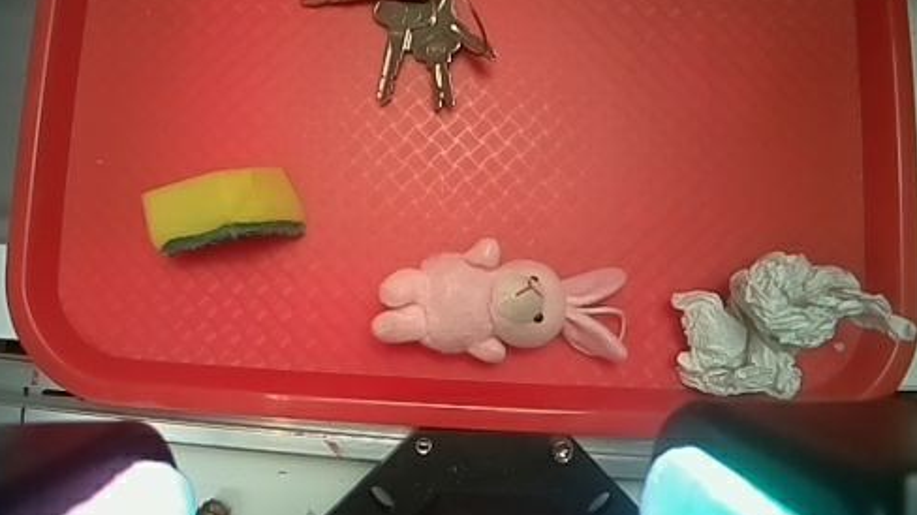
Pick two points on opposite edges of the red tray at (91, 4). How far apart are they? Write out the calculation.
Actual size: about 41.3 cm
Opposite edges: (29, 87), (911, 125)
Apparent size = sqrt((911 - 29)^2 + (125 - 87)^2) = 883 px
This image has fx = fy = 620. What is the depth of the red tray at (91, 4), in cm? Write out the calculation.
Distance from the camera = focal length * actual size / apparent size = 620 * 41.3 / 883 = 29.0 cm
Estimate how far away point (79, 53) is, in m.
0.303
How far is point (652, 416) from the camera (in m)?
0.257
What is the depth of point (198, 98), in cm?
29.7
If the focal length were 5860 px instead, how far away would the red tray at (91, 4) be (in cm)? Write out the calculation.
Distance from the camera = focal length * actual size / apparent size = 5860 * 41.3 / 883 = 274.1 cm
